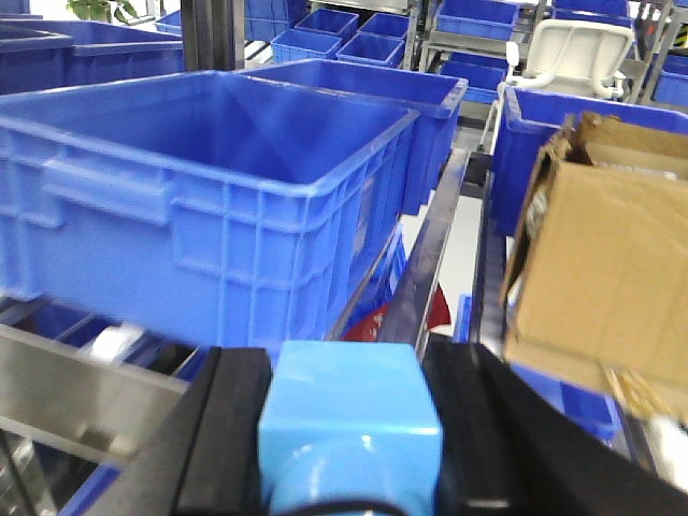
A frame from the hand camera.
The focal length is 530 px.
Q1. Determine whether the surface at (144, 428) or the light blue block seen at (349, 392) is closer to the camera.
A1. I'd say the light blue block seen at (349, 392).

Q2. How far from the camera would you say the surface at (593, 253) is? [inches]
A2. Close to 16.7 in.

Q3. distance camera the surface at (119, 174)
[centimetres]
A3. It's about 38.8 cm away.

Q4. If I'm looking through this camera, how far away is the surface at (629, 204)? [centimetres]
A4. That's 40.4 cm.

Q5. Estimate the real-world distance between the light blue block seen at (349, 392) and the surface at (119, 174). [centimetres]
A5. approx 34.2 cm

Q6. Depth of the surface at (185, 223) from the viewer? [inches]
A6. The surface at (185, 223) sits about 15.4 in away.

